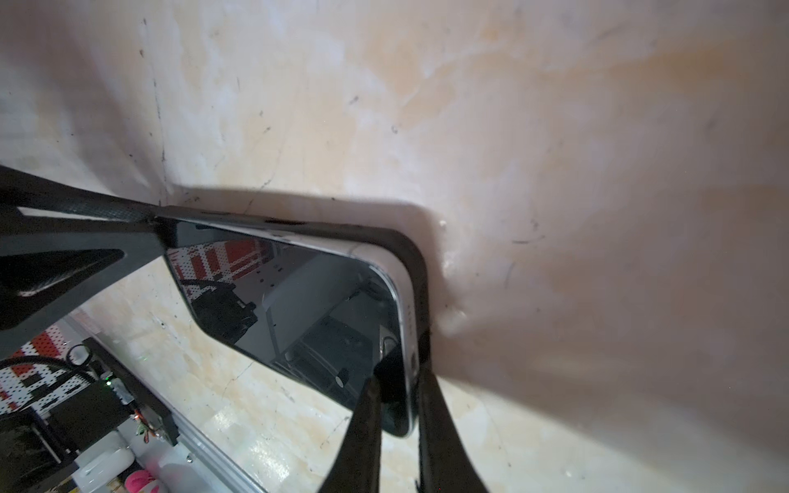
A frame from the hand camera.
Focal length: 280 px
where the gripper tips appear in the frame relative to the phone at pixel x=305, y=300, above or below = below
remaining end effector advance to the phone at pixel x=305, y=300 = 1.6 centimetres
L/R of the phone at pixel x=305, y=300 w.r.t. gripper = left
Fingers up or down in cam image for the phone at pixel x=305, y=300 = up
